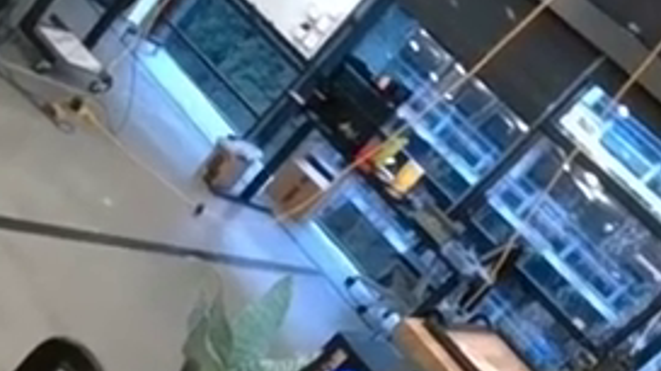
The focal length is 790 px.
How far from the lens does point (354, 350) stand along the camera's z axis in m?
2.99

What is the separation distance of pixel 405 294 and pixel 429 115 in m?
1.08

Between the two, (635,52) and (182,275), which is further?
(635,52)

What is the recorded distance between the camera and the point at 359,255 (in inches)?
192.87

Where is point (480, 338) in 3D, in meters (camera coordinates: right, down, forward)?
(0.489, 0.504, 2.585)

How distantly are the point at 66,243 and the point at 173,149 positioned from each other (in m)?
2.21

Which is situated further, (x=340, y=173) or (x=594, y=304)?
(x=340, y=173)

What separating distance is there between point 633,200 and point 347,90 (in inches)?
69.44

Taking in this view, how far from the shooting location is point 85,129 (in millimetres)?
4214

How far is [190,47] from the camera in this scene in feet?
17.89

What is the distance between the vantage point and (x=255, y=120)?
5.26 meters

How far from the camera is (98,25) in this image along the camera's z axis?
5.05 m

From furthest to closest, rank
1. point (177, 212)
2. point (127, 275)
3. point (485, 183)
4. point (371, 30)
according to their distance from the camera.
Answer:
point (371, 30) > point (485, 183) > point (177, 212) > point (127, 275)

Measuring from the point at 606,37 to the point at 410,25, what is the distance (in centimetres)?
111.0

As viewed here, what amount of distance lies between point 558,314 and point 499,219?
0.62 meters

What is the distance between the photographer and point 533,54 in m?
4.76

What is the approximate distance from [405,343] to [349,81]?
3055mm

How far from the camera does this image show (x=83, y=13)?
496.9cm

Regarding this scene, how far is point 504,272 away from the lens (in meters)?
4.57

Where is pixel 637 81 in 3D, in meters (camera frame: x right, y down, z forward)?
(1.682, -0.557, 4.576)

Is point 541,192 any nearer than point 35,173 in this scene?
No

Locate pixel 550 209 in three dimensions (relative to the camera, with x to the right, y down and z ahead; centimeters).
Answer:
(123.4, 14.9, 456.7)

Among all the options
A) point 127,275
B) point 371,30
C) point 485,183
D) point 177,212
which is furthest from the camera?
point 371,30
